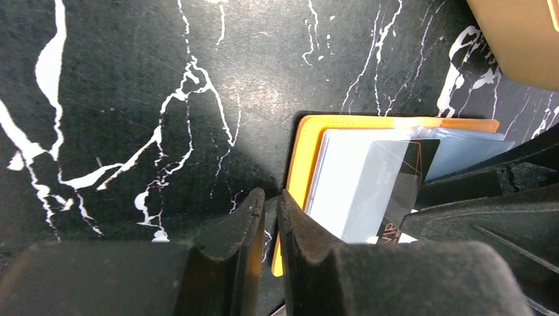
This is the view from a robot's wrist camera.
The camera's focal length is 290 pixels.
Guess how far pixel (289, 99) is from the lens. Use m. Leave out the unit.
0.131

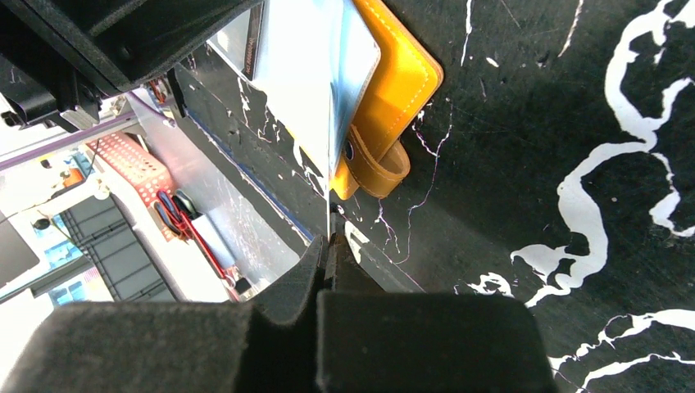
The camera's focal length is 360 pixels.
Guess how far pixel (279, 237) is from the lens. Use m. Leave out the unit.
0.367

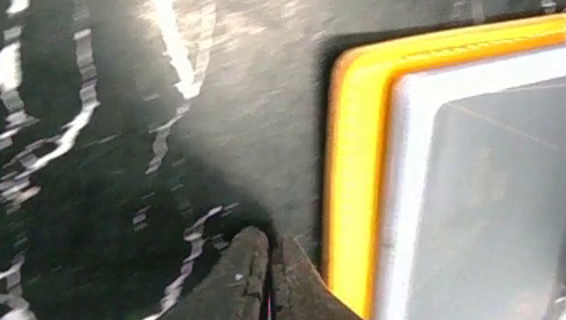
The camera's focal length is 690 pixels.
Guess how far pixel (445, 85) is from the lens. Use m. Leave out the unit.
0.139

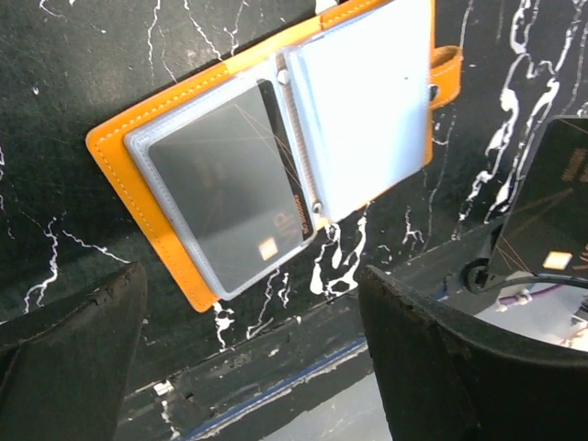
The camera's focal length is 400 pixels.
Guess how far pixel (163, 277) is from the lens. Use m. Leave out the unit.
0.180

